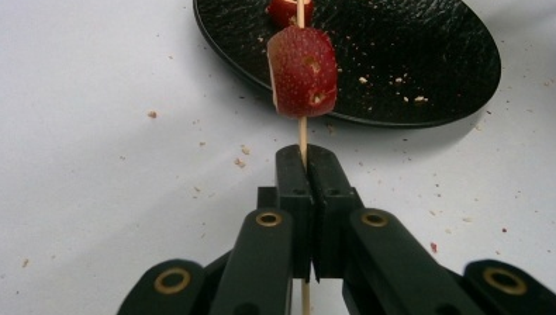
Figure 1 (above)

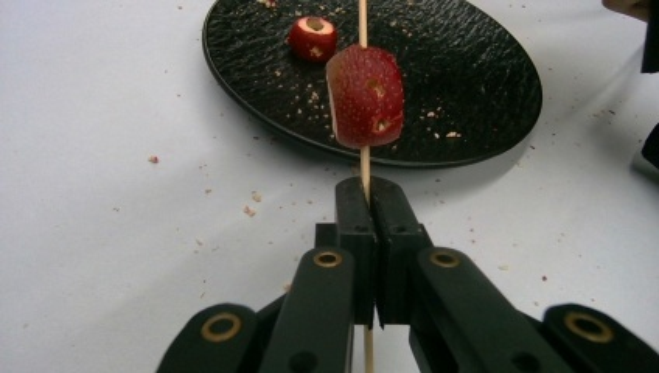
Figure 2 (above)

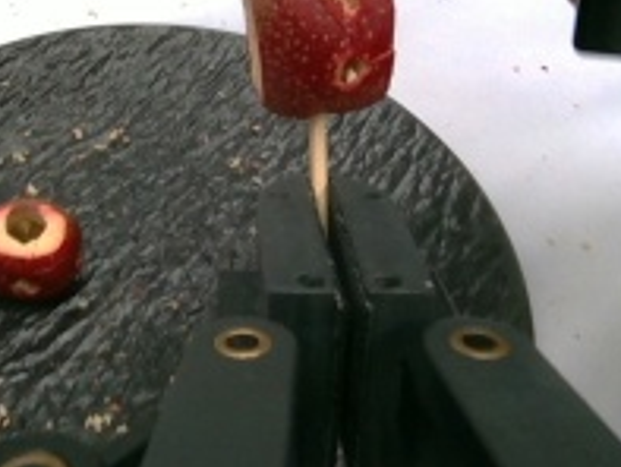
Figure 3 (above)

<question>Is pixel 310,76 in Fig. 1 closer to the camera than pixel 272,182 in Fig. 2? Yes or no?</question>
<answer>yes</answer>
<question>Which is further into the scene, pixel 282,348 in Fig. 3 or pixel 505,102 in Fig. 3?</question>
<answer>pixel 505,102 in Fig. 3</answer>
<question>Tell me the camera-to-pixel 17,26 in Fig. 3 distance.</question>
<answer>27.2cm</answer>
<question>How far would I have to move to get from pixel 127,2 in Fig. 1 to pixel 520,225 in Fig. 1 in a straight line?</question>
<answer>27.8cm</answer>
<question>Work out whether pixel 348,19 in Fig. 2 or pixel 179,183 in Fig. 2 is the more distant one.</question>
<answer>pixel 348,19 in Fig. 2</answer>
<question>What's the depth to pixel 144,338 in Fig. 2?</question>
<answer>11.7cm</answer>
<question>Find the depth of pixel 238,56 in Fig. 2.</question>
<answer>18.9cm</answer>
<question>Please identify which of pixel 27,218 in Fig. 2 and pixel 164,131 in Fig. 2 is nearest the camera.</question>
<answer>pixel 27,218 in Fig. 2</answer>
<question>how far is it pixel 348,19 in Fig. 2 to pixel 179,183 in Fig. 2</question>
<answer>17.3cm</answer>
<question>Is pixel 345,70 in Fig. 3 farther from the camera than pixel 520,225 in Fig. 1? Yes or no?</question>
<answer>no</answer>
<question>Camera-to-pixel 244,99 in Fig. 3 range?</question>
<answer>24.9cm</answer>
